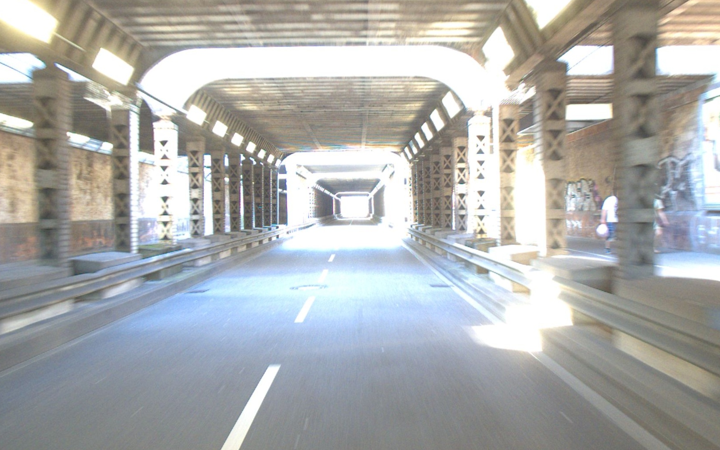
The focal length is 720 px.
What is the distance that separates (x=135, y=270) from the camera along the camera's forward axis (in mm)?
13371

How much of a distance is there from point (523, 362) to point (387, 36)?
8188mm

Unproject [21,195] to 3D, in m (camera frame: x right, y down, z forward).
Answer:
(-10.88, -0.90, 23.26)

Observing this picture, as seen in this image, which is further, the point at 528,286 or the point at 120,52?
the point at 120,52

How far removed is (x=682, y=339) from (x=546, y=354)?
2365 millimetres

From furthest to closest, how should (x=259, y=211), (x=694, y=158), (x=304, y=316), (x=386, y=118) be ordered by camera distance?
(x=259, y=211)
(x=386, y=118)
(x=304, y=316)
(x=694, y=158)

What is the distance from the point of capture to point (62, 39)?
1106 centimetres

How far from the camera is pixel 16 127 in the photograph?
22.2m

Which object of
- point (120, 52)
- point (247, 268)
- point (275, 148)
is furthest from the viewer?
point (275, 148)

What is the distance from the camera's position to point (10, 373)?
770 cm

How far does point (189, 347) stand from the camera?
856 cm

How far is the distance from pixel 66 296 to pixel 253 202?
2090 cm

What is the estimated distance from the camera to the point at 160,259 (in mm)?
14819

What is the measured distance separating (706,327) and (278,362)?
4.16 meters

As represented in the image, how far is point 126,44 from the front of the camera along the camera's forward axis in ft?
44.1

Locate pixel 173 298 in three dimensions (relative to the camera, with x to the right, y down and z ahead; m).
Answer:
(-3.63, 1.37, 14.07)

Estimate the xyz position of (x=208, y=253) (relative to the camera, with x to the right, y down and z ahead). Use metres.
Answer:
(-4.16, 0.74, 19.84)

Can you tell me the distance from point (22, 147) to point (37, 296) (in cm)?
1597

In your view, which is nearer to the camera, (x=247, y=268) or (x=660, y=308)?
(x=660, y=308)

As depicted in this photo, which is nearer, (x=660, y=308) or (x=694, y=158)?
(x=660, y=308)

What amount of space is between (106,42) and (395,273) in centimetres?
837

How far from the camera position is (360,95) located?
21.0 meters

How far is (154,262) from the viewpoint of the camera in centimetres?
1447
